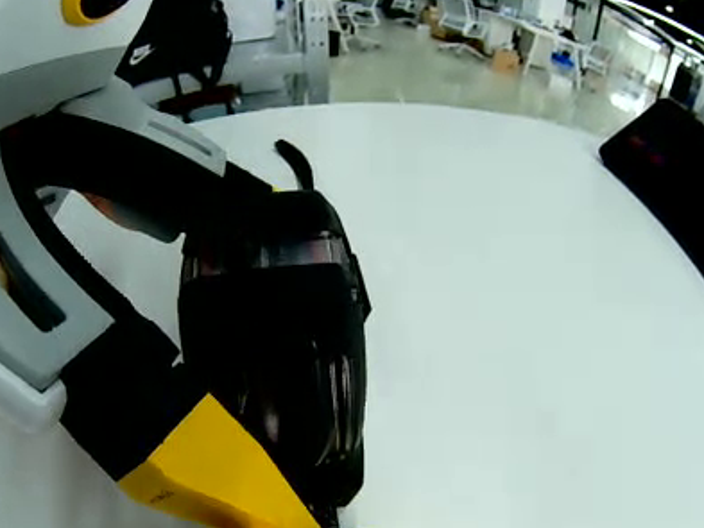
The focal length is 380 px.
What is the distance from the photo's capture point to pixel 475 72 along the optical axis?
3.182 m

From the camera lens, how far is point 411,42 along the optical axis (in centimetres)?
374.3

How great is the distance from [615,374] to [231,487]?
0.671 ft

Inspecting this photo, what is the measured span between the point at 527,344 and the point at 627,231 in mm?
197

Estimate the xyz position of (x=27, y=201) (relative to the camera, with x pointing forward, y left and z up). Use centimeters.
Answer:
(6.7, 7.6, 2.1)

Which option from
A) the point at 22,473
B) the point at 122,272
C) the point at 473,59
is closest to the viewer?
the point at 22,473

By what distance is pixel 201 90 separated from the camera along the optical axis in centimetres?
83.0

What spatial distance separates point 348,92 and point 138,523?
265.4 centimetres

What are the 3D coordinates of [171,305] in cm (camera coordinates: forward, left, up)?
(19.6, 10.1, -2.0)

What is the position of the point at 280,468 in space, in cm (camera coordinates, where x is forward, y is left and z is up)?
(8.6, 1.8, -5.2)

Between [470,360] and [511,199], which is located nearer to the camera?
[470,360]

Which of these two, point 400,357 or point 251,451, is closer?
point 251,451

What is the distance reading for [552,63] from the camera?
333.9 cm

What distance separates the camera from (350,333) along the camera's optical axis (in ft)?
0.319

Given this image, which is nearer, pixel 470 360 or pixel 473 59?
pixel 470 360

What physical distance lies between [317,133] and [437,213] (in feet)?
0.505

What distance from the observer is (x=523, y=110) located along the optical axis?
256.7 cm

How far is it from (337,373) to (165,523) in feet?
0.332

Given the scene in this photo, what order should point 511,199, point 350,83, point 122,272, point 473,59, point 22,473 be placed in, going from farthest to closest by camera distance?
point 473,59 → point 350,83 → point 511,199 → point 122,272 → point 22,473

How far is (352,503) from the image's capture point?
122 mm

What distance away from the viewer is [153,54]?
2.395ft

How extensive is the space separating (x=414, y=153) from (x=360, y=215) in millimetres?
110

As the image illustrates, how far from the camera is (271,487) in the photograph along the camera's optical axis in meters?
0.073
